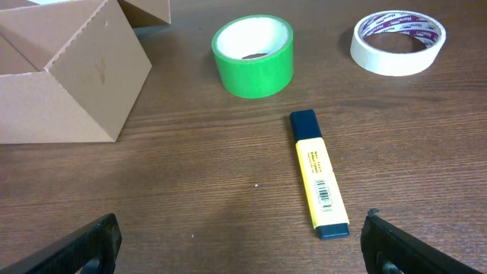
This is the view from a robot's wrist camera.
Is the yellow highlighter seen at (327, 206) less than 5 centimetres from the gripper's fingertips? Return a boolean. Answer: False
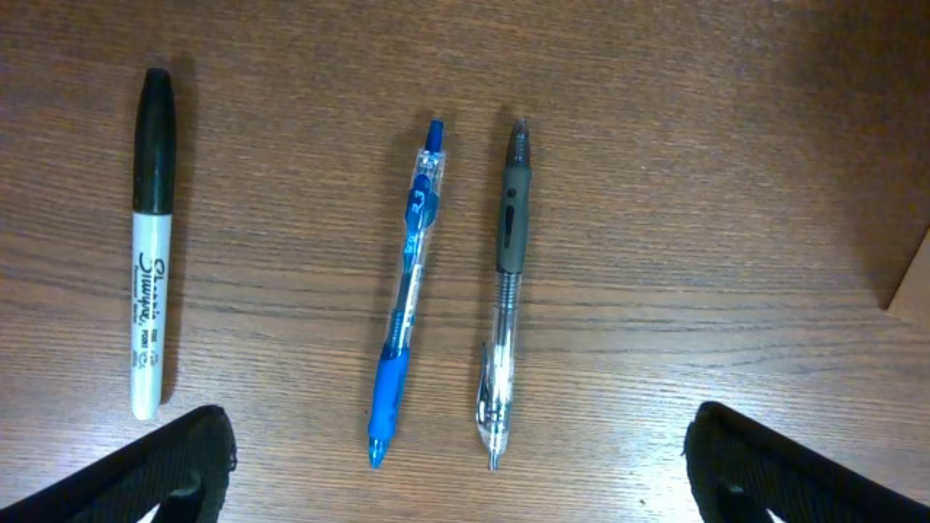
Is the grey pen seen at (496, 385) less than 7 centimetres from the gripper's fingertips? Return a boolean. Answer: False
